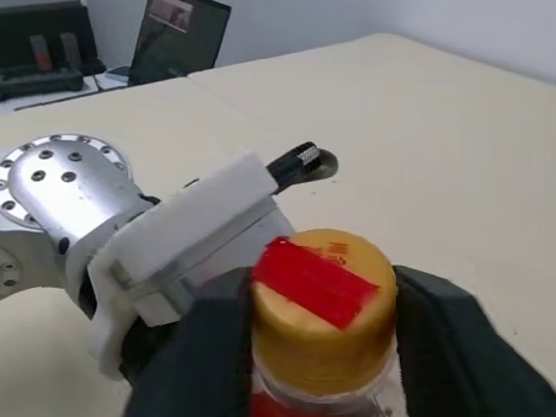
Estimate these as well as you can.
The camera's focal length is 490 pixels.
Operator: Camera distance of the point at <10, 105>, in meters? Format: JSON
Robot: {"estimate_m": 1.039}
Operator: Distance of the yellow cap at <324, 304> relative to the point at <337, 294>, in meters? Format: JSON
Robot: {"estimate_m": 0.003}
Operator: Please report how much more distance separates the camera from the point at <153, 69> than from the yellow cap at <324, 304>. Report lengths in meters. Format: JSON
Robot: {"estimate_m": 0.952}
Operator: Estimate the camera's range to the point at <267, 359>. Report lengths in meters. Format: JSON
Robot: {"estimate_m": 0.091}
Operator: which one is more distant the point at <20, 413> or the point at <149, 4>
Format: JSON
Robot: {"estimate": "point at <149, 4>"}
